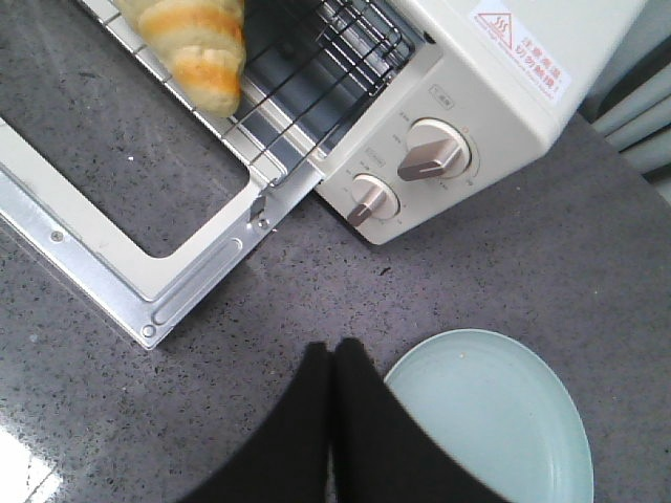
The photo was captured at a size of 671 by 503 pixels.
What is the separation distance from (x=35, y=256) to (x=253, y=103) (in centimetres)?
16.6

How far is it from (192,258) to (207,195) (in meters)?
0.07

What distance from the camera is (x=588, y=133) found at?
1.827 ft

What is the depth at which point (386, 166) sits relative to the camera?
302 millimetres

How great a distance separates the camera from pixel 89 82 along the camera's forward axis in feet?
1.18

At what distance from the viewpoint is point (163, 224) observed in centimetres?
35.5

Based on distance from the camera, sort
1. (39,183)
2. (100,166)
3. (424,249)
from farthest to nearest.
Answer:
(424,249), (100,166), (39,183)

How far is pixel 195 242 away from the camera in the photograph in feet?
1.08

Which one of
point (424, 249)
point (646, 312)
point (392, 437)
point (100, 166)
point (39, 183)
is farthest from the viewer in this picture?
point (646, 312)

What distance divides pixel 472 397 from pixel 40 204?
12.93 inches

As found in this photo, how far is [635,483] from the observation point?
0.45 meters

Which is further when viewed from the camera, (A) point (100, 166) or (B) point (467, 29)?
(A) point (100, 166)

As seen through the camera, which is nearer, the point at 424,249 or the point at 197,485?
the point at 197,485

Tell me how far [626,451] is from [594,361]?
8.0 centimetres

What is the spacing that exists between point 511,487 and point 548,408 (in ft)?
0.23

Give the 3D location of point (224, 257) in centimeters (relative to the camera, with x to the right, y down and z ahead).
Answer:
(-7.4, 1.1, 33.1)

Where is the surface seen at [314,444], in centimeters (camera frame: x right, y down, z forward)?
(-0.4, 2.9, 7.4)

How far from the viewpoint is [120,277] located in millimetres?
303

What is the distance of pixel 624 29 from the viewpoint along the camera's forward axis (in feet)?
0.90

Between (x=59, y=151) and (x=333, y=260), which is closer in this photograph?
(x=59, y=151)

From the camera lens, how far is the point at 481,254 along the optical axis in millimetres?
454

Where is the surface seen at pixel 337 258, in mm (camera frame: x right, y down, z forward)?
(-2, 14, 399)

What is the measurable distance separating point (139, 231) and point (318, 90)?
16.0cm
